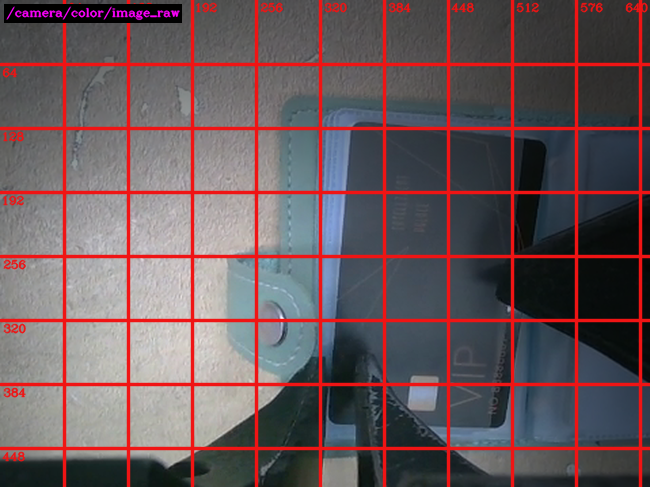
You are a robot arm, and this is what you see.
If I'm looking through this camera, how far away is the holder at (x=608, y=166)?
14.7 centimetres
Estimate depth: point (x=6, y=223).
14.6 centimetres
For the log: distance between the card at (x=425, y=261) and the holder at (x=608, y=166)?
6.0 centimetres
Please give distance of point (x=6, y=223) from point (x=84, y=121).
3.4 centimetres
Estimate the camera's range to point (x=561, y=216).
14.8 centimetres
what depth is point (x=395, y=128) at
14.6 centimetres
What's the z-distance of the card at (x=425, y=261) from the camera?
14.7 centimetres
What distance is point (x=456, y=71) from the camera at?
14.9 centimetres
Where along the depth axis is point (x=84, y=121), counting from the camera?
14.4 centimetres
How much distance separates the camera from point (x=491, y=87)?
15.0 centimetres
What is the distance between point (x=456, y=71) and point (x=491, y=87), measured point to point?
1.1 centimetres
